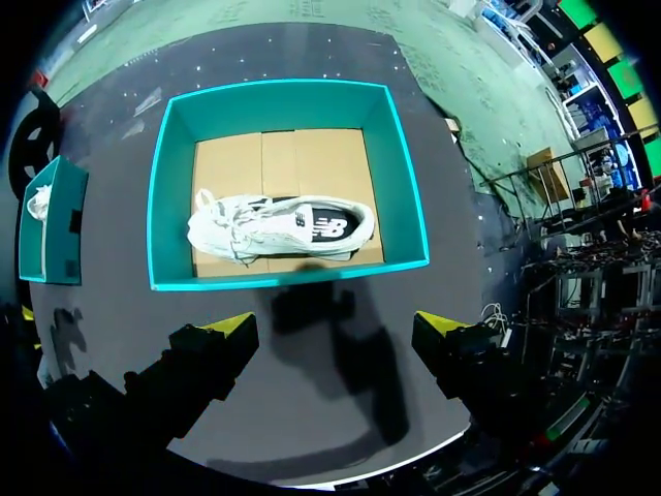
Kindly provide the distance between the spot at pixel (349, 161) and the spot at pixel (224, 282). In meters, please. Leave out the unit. 0.318
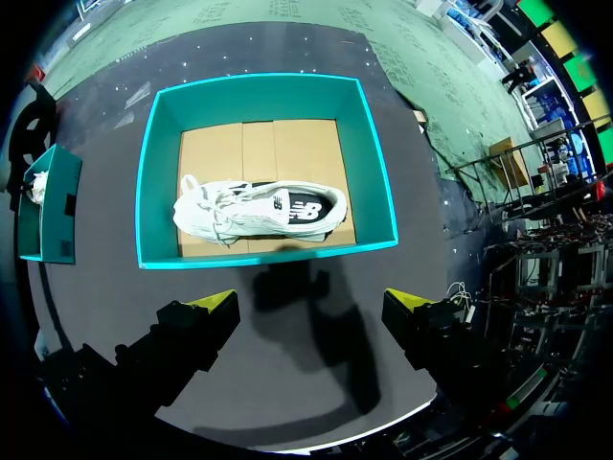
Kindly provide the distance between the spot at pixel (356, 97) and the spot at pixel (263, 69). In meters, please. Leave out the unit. 1.470
